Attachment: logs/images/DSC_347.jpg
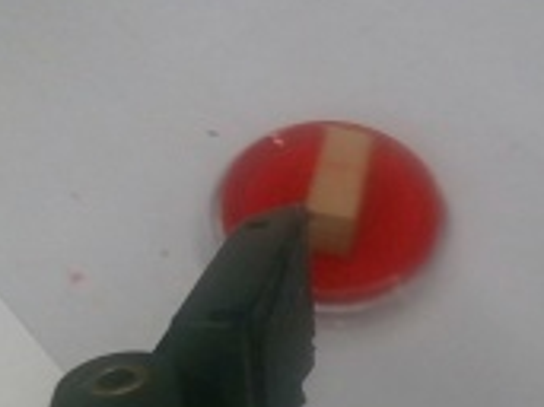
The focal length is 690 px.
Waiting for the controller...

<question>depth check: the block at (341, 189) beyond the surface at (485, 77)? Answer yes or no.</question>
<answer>No.</answer>
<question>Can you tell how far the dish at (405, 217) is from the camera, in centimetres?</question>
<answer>23.4cm.</answer>
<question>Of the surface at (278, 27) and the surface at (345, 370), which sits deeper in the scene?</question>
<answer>The surface at (278, 27).</answer>
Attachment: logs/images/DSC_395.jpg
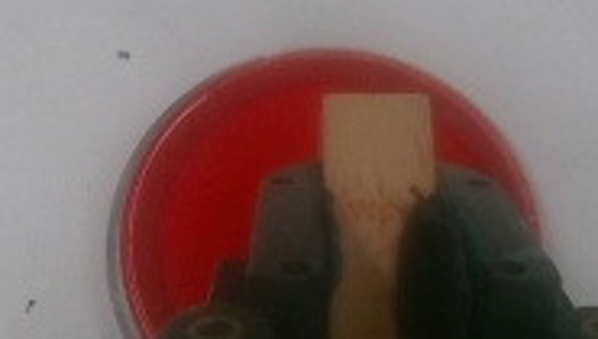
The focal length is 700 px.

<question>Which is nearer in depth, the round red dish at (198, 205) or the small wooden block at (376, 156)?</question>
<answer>The small wooden block.</answer>
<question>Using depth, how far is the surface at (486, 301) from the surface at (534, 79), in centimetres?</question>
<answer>9.5cm.</answer>
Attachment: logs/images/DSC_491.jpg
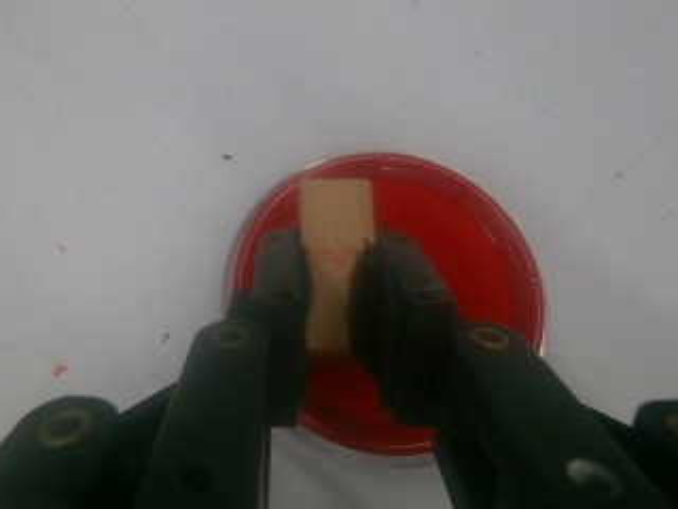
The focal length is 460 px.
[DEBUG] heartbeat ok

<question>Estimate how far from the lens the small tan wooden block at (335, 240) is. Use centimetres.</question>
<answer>9.6cm.</answer>
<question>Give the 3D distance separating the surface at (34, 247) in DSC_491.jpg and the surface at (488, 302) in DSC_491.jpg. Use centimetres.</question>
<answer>12.4cm.</answer>
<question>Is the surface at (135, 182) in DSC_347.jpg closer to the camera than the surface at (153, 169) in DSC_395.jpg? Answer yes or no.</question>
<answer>No.</answer>
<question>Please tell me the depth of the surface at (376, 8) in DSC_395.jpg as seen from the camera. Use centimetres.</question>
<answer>16.3cm.</answer>
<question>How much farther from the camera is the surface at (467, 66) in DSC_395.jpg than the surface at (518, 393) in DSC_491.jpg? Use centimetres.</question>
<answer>9.5cm.</answer>
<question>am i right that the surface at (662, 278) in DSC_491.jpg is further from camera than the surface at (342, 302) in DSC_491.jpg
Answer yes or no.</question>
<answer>Yes.</answer>
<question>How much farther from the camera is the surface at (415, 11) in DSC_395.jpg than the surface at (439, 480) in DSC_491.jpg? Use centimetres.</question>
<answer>5.0cm.</answer>
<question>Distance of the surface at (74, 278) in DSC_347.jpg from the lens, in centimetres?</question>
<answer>23.9cm.</answer>
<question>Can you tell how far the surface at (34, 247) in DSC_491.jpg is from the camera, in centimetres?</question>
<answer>12.3cm.</answer>
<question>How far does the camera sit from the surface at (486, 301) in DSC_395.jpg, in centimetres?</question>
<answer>7.4cm.</answer>
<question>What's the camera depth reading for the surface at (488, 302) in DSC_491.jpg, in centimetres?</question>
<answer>11.9cm.</answer>
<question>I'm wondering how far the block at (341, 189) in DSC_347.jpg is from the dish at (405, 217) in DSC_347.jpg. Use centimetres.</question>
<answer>3.2cm.</answer>
